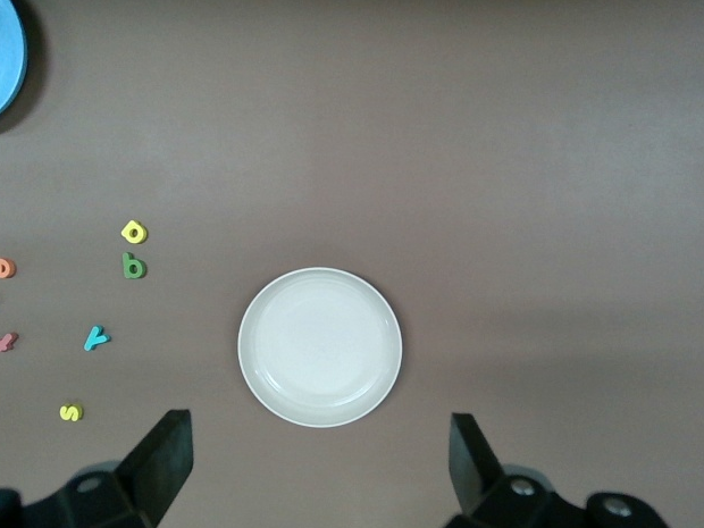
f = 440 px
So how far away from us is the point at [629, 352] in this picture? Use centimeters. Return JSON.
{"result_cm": 53.7}
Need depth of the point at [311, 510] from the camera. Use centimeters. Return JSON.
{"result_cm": 57.8}
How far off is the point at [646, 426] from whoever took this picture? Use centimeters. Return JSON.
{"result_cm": 54.6}
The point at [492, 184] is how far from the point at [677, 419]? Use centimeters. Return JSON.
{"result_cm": 37.6}
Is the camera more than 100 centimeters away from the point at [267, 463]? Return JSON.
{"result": false}
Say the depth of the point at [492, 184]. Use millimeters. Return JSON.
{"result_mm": 524}
